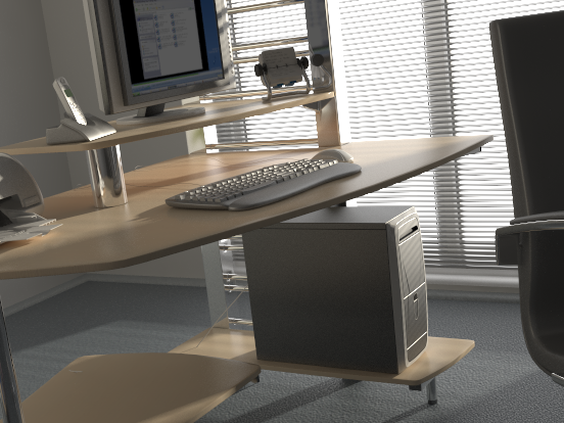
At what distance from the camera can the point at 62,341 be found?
11.5ft

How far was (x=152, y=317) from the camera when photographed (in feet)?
12.1

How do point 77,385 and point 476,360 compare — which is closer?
point 77,385

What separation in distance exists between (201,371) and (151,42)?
0.84 m

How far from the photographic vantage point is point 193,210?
1930 mm

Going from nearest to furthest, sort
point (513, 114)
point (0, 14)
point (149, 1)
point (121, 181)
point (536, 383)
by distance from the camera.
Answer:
point (513, 114)
point (121, 181)
point (149, 1)
point (536, 383)
point (0, 14)

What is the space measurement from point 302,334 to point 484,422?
542 millimetres

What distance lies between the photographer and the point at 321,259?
2.51 meters

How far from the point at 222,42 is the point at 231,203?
0.81 m

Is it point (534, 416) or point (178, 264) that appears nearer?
point (534, 416)

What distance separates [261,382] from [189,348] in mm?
254

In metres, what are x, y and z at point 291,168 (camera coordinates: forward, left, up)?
(2.19, -0.02, 0.10)

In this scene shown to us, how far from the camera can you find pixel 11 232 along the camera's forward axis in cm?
189

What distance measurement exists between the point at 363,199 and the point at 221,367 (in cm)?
171

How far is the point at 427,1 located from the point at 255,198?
177 cm

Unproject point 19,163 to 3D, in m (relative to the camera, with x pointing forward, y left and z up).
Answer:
(2.03, 0.60, 0.11)

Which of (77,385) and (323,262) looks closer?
(77,385)

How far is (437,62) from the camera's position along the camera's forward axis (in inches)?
135

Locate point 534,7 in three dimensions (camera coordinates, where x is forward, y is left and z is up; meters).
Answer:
(3.36, -0.88, 0.71)

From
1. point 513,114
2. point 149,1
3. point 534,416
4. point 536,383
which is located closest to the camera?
point 513,114

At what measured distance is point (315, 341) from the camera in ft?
8.47

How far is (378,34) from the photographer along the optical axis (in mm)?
3535

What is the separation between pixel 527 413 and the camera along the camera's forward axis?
8.15 feet
